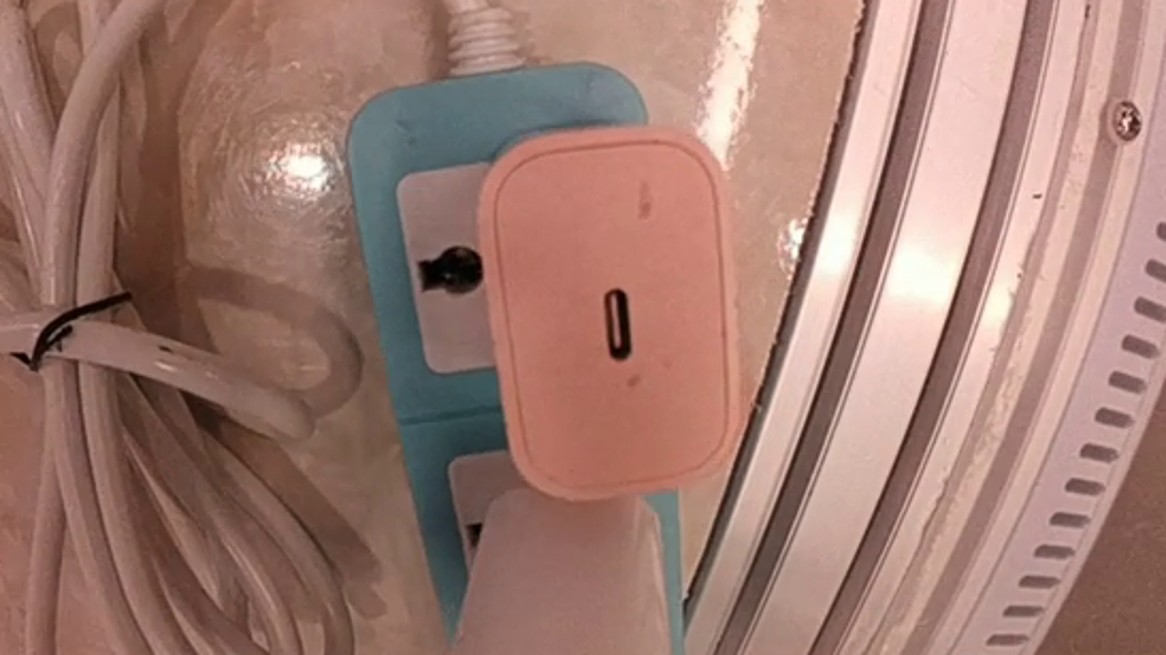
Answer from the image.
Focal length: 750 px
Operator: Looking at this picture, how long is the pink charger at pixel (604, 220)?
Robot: Around 4 centimetres.
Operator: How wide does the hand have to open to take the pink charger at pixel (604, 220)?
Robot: Around 3 centimetres.
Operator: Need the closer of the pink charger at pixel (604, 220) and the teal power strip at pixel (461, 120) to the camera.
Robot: The pink charger.
